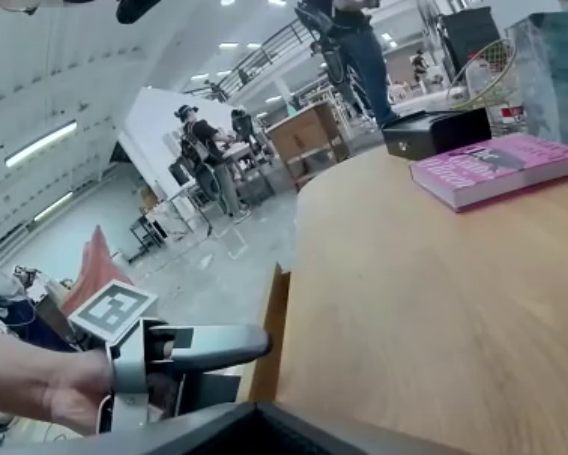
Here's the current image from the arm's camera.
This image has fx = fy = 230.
The distance between the lens and the point at 47,242 is 3.6m.
The range from the camera to the point at 96,238 is 1.5m.
The picture puts the point at 188,230 at a depth of 4.5m.
The camera sees the point at 385,192 at a depth of 0.4m.
The picture puts the point at 164,238 at a depth of 4.5m.
